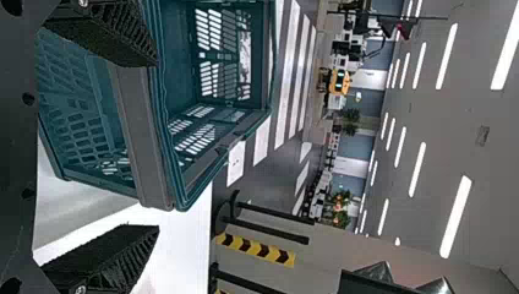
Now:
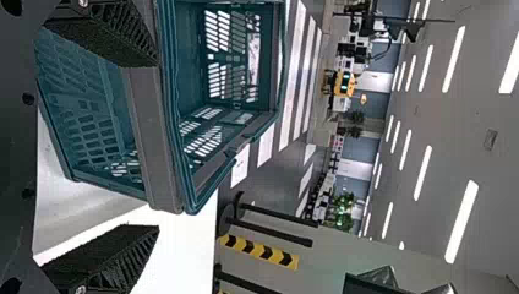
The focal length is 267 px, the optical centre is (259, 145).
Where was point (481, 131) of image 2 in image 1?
[474, 127]
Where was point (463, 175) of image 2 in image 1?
[457, 171]
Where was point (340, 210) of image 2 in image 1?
[337, 207]
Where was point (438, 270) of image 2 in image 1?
[433, 264]
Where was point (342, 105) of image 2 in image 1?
[337, 103]
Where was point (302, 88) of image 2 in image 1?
[297, 87]
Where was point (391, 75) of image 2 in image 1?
[385, 72]
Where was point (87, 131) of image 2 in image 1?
[77, 130]
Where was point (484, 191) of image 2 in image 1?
[477, 187]
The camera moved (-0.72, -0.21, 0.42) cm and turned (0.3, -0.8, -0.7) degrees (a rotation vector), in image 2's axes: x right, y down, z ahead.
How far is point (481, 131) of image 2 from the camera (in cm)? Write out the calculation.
In image 1: (474, 127)
Lens distortion: small
Without the rotation = (474, 127) rotated by (-0.3, 0.8, 0.7) degrees = (480, 131)
Parallax in x = 480 - 481 = -1 px, too small to triangulate
Estimated depth ≈ 355.6 cm
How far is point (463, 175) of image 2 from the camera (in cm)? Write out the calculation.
In image 1: (457, 171)
Lens distortion: small
Without the rotation = (457, 171) rotated by (-0.3, 0.8, 0.7) degrees = (463, 175)
Parallax in x = 463 - 463 = 0 px, too small to triangulate
Estimated depth ≈ 383.0 cm
